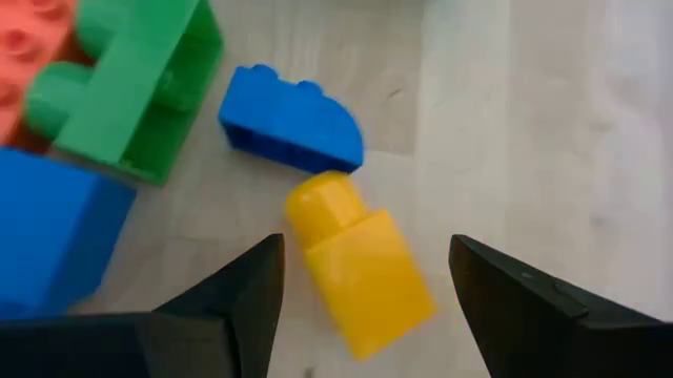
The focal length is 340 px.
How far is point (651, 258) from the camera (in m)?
0.165
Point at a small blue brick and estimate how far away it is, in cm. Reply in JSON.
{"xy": [286, 124], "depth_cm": 10.5}
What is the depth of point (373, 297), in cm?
10.0
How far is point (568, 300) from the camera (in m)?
0.064
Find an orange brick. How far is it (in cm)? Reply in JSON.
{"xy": [38, 43], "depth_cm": 10.5}
